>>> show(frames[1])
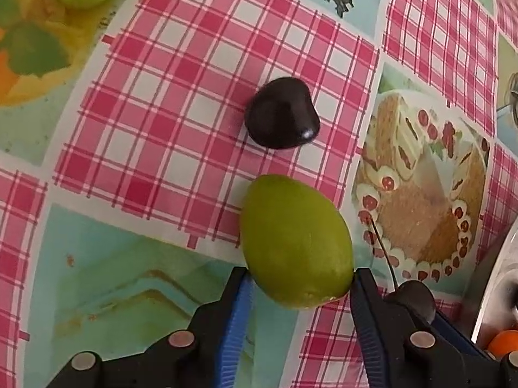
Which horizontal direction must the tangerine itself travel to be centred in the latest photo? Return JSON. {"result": "left"}
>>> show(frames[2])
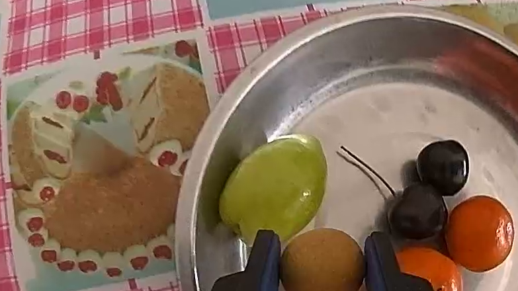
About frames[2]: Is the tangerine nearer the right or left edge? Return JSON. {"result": "right"}
